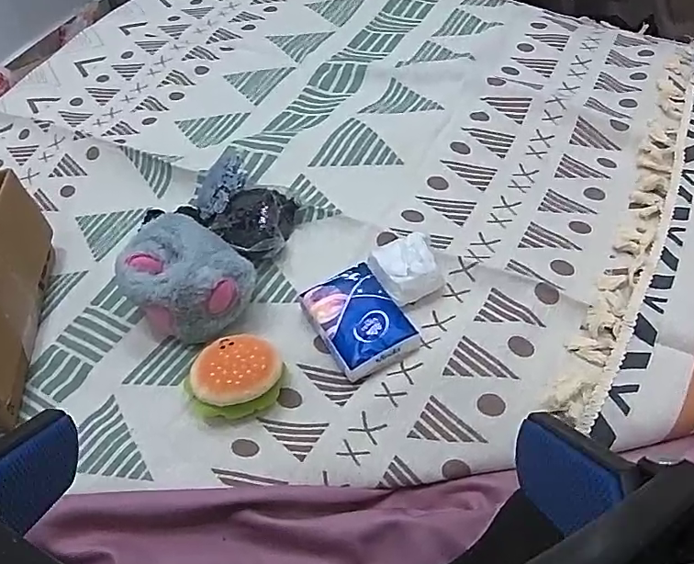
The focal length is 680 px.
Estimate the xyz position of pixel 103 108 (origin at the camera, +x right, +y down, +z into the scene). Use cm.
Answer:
(-27.0, -19.2, 71.3)

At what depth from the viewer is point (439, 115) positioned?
602 millimetres

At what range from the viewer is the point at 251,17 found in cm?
78.6

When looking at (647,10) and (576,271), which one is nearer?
(576,271)

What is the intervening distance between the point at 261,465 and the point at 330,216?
0.205 m

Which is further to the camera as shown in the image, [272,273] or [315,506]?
[272,273]

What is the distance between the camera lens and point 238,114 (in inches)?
25.87

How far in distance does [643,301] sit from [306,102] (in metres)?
0.377

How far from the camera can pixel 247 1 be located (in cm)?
81.4

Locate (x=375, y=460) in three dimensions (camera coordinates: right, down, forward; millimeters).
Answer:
(18, 106, 400)

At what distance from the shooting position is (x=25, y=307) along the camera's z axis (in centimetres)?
47.6

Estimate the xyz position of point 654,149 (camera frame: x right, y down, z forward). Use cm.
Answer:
(26.9, -11.2, 54.7)

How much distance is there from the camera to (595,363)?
0.416 metres

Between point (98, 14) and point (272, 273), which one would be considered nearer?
point (272, 273)

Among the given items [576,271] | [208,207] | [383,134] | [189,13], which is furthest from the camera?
[189,13]

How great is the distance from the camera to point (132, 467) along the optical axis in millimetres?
402

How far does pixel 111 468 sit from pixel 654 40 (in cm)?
66.8

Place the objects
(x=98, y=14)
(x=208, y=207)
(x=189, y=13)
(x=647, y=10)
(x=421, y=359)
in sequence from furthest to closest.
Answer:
1. (x=98, y=14)
2. (x=647, y=10)
3. (x=189, y=13)
4. (x=208, y=207)
5. (x=421, y=359)

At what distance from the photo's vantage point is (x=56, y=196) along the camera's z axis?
0.619 m

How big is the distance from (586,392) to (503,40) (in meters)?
0.420

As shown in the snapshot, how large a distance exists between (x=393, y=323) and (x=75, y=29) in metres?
1.628

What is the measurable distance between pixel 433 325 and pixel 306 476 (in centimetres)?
13.5

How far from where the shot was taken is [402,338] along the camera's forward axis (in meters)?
0.435
